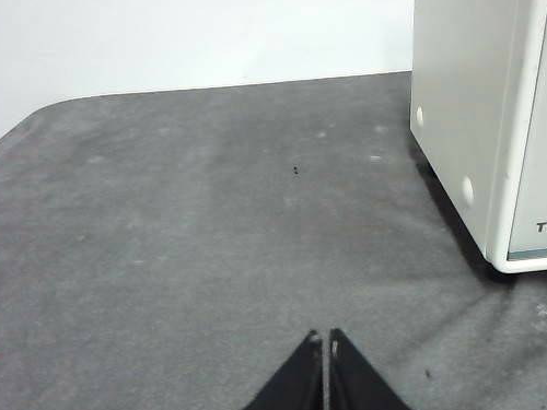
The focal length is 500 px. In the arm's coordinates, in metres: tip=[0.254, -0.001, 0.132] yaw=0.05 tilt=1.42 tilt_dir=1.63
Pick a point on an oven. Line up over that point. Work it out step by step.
Oven: pixel (537, 116)
Where the gripper would land: below the picture
Offset right in the picture ≈ 0.098 m
Offset up in the picture ≈ 0.120 m
Picture right, in the arm's axes = (cos(yaw), sin(yaw)) = (cos(0.05), sin(0.05)) = (0.999, 0.050)
Picture up, in the arm's axes = (-sin(yaw), cos(yaw)) = (-0.050, 0.999)
Move = offset right × picture right + offset up × picture up = 0.098 × (0.999, 0.050) + 0.120 × (-0.050, 0.999) = (0.092, 0.125) m
Goal = tip + move = (0.254, -0.001) + (0.092, 0.125) = (0.346, 0.124) m
Distance to move = √(0.092² + 0.125²) = 0.155 m
Lined up to begin with (within 0.02 m)? 0.155 ≥ 0.02, so no
